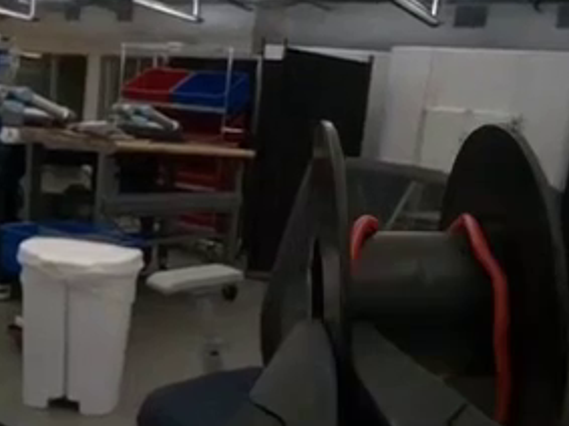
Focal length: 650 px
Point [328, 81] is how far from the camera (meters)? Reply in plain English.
From the lens, point [328, 81] is about 4.78 meters away.
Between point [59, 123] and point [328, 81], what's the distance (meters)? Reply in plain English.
Going straight from point [59, 123] to point [328, 81] covers 1.99 meters.
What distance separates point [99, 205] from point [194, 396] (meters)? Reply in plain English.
The distance separating point [99, 205] and point [194, 396] is roughly 2.09 meters.
